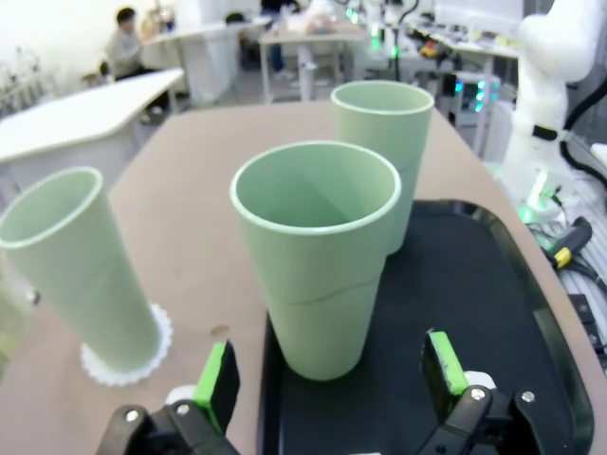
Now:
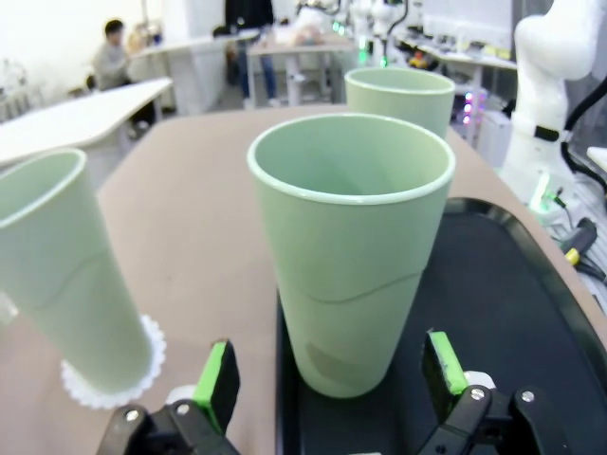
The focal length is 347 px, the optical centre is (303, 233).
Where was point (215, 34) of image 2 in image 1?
[228, 21]
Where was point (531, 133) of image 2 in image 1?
[529, 132]
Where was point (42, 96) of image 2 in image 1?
[55, 81]
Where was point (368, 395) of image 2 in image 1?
[342, 379]
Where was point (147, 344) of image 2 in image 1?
[156, 330]
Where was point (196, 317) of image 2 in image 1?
[200, 306]
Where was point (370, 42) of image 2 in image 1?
[382, 30]
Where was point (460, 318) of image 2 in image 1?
[433, 314]
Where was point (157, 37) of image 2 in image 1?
[170, 23]
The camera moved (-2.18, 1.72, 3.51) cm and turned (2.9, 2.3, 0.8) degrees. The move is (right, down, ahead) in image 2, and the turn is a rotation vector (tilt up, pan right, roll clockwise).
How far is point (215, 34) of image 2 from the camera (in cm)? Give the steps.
Match in image 1: (228, 21)
Lens distortion: too large to triangulate
Estimated depth ≈ 249.9 cm
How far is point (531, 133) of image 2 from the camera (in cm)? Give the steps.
Match in image 1: (529, 132)
Lens distortion: too large to triangulate
Estimated depth ≈ 53.2 cm
